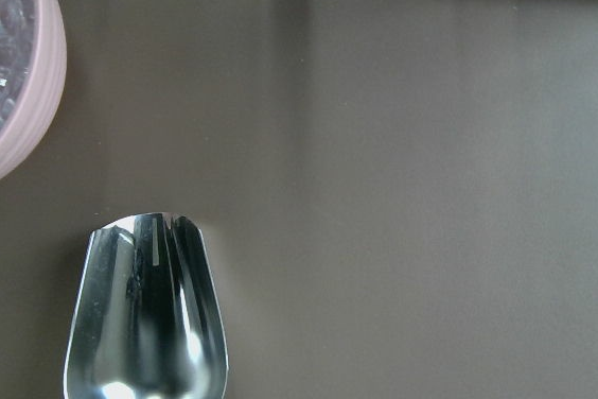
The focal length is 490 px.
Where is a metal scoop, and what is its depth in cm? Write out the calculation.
Pixel: (145, 335)
Opposite edges: (69, 335), (226, 359)
Size in the image = √((226 − 69)² + (359 − 335)²) = 159 px
Physical size ≈ 9.5 cm
Distance from the camera = focal length × physical size ÷ size in the image = 490 × 9.5 ÷ 159 = 29.3 cm
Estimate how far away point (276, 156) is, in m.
0.326
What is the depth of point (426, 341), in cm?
32.8
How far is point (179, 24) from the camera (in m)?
0.325
